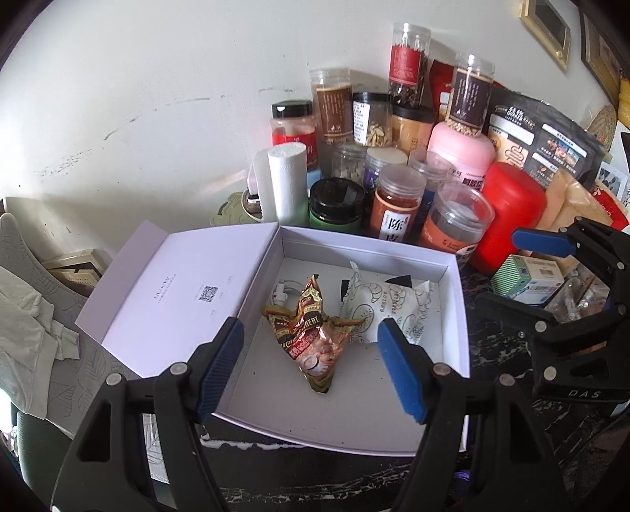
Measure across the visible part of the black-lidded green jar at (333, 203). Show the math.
Physical size ≈ 8.0 cm
Edges: (308, 201), (362, 207)
Size in pixels = √((362 − 308)² + (207 − 201)²) = 54 px
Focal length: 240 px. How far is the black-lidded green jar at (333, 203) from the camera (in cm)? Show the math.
Depth = focal length × physical size ÷ size in pixels = 240 × 8.0 ÷ 54 = 35.6 cm
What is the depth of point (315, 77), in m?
0.31
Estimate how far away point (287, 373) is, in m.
0.26
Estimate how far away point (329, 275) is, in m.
0.36
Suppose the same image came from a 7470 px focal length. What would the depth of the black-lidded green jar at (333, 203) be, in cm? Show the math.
Depth = focal length × physical size ÷ size in pixels = 7470 × 8.0 ÷ 54 = 1106.7 cm
